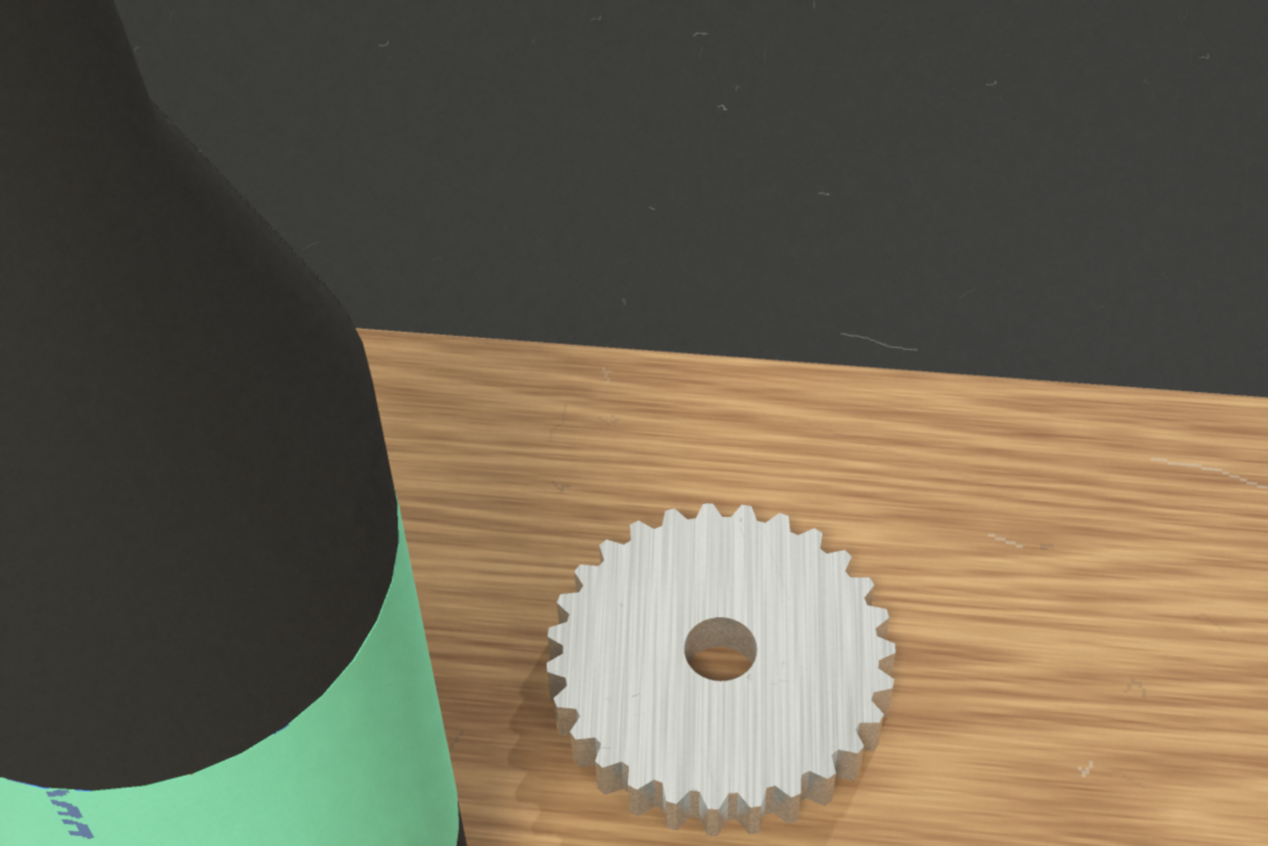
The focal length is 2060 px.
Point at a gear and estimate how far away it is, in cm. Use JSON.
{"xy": [697, 720], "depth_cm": 33.4}
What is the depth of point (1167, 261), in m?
1.205
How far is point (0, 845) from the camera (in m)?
0.238
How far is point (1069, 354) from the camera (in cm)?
116.7
